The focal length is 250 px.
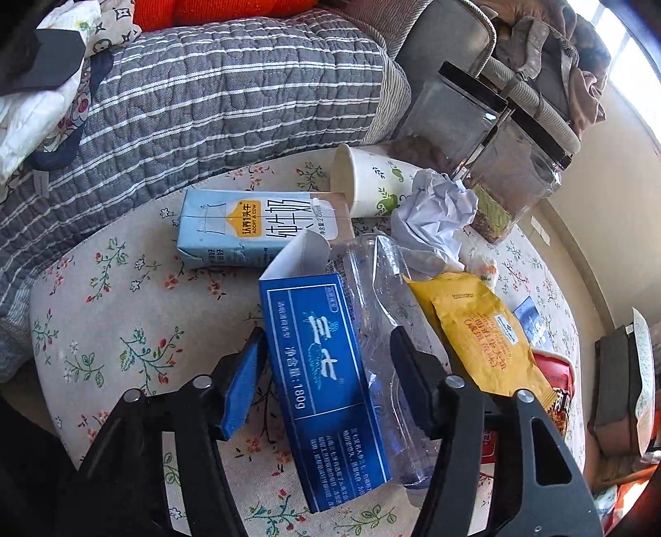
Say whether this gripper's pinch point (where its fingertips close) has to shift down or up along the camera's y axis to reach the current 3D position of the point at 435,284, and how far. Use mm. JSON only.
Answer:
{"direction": "up", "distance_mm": 27}

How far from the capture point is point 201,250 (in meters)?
0.138

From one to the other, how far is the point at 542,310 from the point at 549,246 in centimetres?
111.4

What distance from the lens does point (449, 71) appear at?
0.195 meters

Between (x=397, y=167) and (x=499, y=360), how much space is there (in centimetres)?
16.7

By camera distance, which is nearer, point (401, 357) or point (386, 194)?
point (401, 357)

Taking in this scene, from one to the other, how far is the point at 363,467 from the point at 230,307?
0.122 meters

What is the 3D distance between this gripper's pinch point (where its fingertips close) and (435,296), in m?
0.068

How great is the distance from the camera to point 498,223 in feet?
0.877

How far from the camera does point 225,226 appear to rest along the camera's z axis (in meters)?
0.149

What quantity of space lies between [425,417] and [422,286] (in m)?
0.097

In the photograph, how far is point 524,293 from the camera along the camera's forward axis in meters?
0.257

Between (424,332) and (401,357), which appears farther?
(424,332)

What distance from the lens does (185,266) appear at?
6.22 inches

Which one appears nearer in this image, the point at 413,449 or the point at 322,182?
the point at 413,449

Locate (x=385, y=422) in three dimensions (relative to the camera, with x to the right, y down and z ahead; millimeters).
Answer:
(26, 72, 104)

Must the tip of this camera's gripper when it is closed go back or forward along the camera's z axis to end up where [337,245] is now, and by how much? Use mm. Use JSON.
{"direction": "forward", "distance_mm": 21}

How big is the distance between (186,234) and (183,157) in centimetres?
8.9

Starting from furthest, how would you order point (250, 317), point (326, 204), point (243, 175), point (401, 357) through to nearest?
1. point (243, 175)
2. point (326, 204)
3. point (250, 317)
4. point (401, 357)

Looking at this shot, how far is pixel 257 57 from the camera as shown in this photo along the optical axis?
5.66 inches

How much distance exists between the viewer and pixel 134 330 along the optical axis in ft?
0.408

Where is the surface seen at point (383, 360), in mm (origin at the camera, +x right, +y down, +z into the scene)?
(26, 45, 118)

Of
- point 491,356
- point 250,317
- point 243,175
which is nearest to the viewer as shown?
point 491,356

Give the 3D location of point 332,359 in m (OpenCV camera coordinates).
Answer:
(0.001, 0.039, 0.106)

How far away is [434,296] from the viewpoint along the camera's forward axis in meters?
0.146

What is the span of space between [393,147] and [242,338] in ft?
0.959

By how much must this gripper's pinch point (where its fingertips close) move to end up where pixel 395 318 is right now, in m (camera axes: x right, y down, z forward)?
(0.033, -0.011, 0.003)
